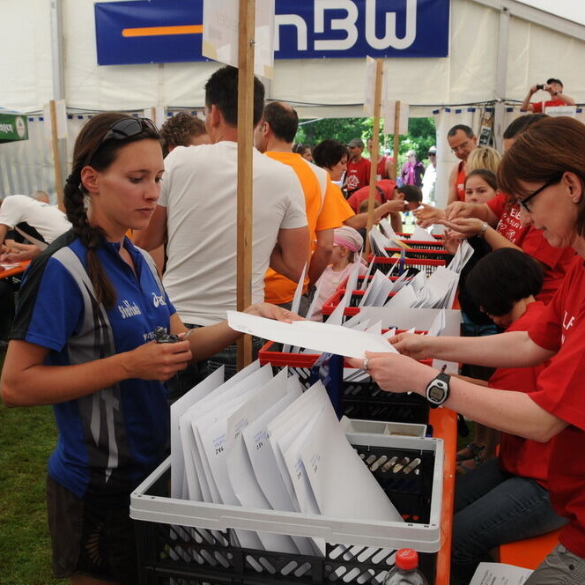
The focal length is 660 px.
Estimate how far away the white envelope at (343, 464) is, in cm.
119.5
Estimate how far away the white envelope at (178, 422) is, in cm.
113.1
